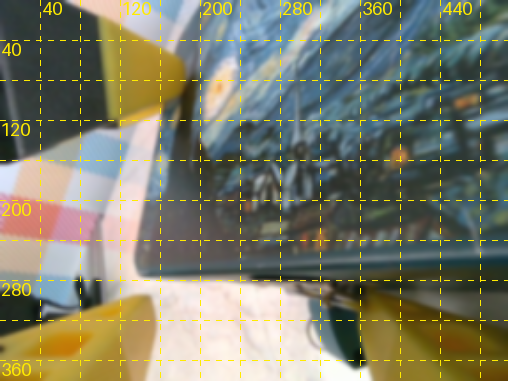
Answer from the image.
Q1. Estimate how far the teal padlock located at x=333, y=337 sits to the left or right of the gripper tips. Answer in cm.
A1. Right: 2.6 centimetres

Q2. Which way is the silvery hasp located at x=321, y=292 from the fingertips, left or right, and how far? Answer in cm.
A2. Right: 1.8 centimetres

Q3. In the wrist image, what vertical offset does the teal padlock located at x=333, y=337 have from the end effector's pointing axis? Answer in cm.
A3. Down: 1.7 centimetres

